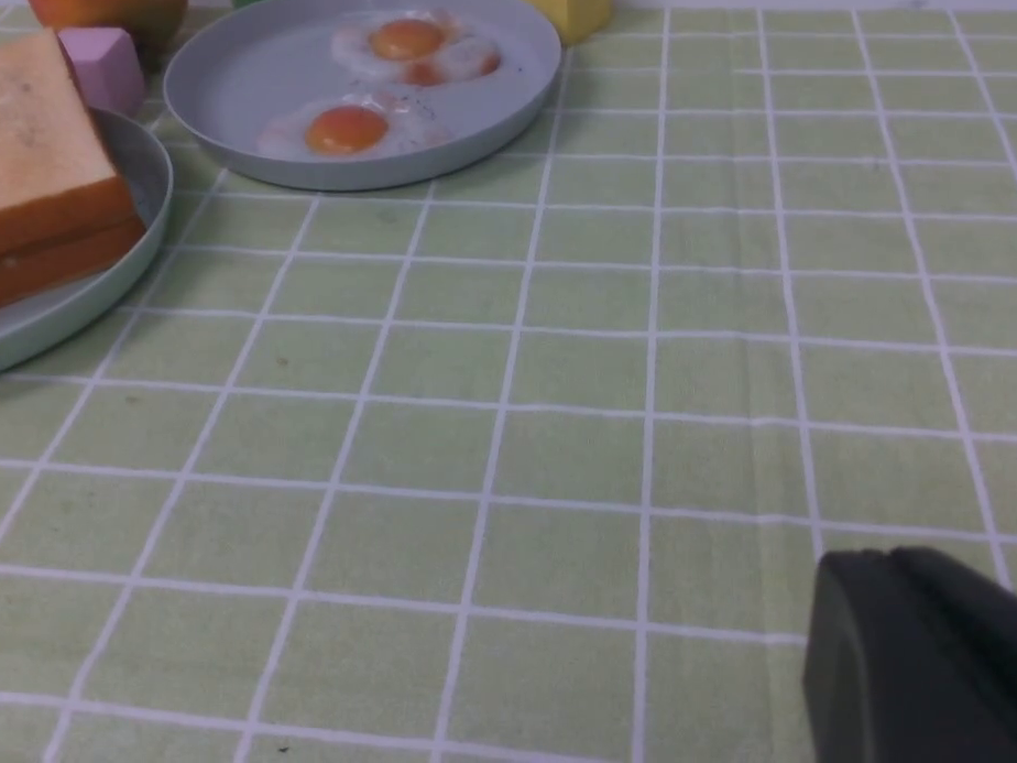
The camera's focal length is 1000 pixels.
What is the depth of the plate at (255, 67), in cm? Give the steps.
True size ≈ 18.3 cm
Edge pixels: (168, 106), (560, 63)
Apparent size = √((560 − 168)² + (106 − 63)²) = 394 px
Distance = focal length × true size ÷ apparent size = 1000 × 18.3 ÷ 394 = 46.4 cm
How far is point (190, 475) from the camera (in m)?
0.317
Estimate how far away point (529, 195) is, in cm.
41.9
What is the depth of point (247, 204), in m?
0.427
